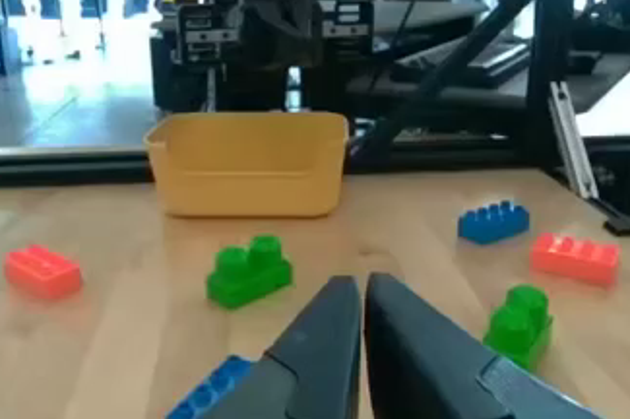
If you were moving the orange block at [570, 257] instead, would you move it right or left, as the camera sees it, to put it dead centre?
Left

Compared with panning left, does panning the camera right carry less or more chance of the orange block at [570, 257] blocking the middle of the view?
More

